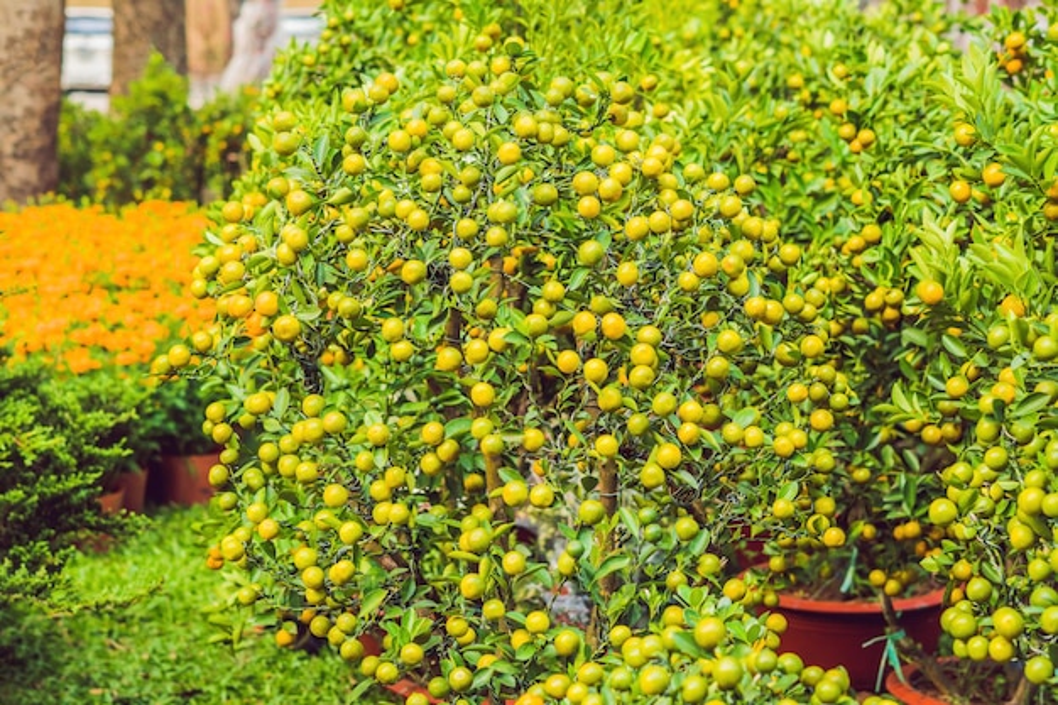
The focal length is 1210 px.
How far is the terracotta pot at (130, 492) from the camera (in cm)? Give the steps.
Endpoints: (138, 467), (138, 513)
Physical size ~ 24.9 cm
Size in the image = 513 - 467 = 46 px
Distance = focal length * physical size / size in the image = 1210 * 24.9 / 46 = 655.0 cm
